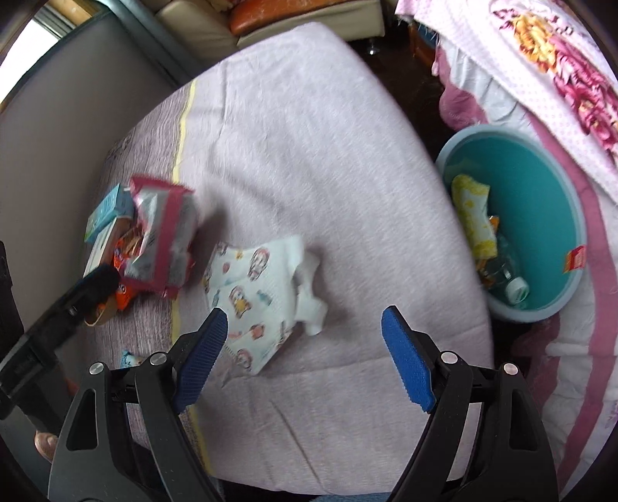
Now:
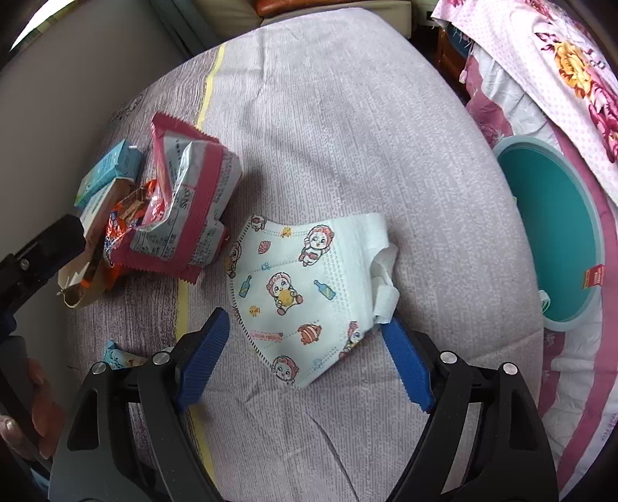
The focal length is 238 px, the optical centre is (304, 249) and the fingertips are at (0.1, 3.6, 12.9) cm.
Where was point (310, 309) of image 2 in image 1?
[256, 313]
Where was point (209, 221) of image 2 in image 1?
[175, 252]
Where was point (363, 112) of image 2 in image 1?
[301, 141]
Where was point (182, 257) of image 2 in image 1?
[160, 280]
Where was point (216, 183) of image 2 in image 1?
[177, 223]
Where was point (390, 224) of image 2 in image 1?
[315, 241]
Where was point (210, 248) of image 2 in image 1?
[180, 272]
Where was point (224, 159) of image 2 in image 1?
[182, 204]
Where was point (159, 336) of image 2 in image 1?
[160, 342]
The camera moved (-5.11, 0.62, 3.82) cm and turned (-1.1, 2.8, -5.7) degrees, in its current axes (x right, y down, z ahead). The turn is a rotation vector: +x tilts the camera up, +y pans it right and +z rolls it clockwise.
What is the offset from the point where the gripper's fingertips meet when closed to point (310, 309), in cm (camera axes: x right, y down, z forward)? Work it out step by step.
Match in image 1: (256, 313)
Lens distortion: small
Corrected for the turn = (256, 313) rotated by (1.1, -2.8, 5.7) degrees = (238, 303)
Shift in x = 238 - 310 = -72 px
Pixels from centre = 238 - 304 = -66 px
Depth = (focal length * move right - pixels from centre * move ahead) / shift = (238 * (-5.11) - (-66) * 3.82) / (-72) = (-1216.18 - (-252.12)) / (-72) = -964.06 / (-72) = 13.4 cm
Right of the camera = (x - centre x) * depth / focal length = (310 - 304) * 13.4 / 238 = 0.3 cm
Down from the camera = (y - centre y) * depth / focal length = (309 - 249) * 13.4 / 238 = 3.4 cm
From the fingertips = (right, down, depth) - fingertips = (0.3, 3.4, 13.4) - (0.1, 3.6, 12.9) = (0.2, -0.2, 0.5) cm
Between the fingers? maybe
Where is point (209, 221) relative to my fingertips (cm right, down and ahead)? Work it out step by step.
Match in image 1: (175, 252)
Lens distortion: too large to triangulate
Depth ≈ 14.6 cm
Right of the camera ≈ -6.2 cm
Down from the camera ≈ -1.8 cm
From the fingertips = (right, down, depth) - fingertips = (-6.2, -1.8, 14.6) - (0.1, 3.6, 12.9) = (-6.3, -5.4, 1.7) cm
Between the fingers? no
